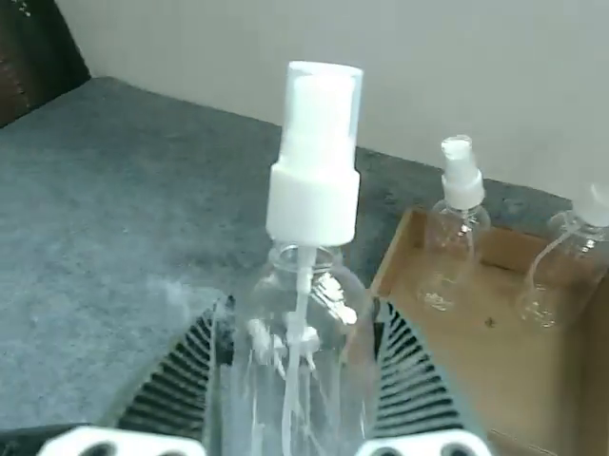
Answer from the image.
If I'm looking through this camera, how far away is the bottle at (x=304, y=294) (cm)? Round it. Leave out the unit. 11
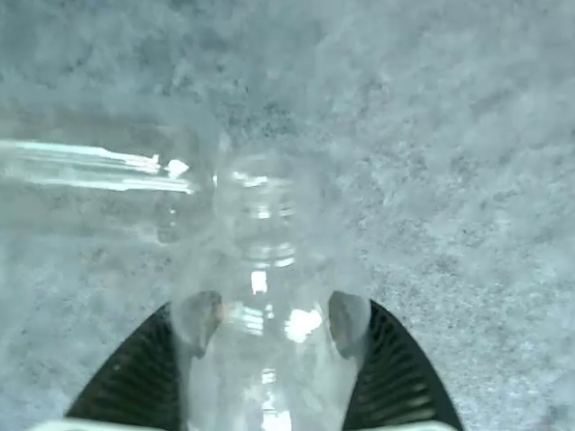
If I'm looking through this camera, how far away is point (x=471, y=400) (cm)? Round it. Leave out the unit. 18
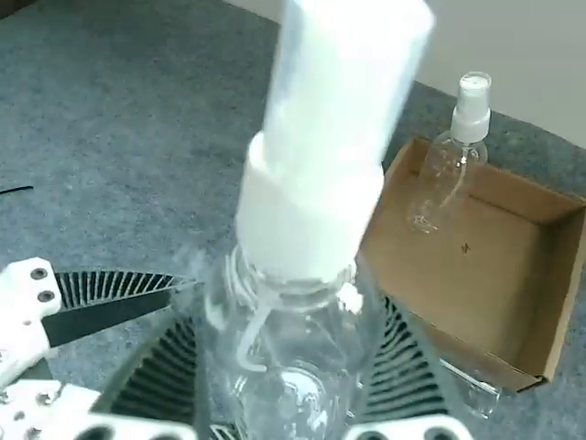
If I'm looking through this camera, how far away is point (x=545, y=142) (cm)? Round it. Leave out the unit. 41
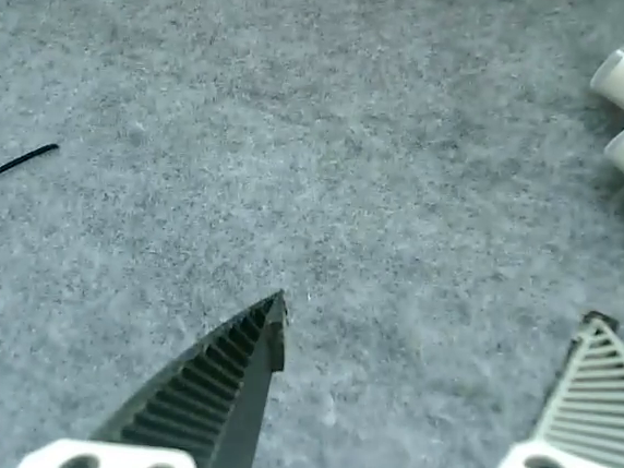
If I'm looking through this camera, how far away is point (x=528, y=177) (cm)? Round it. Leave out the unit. 18
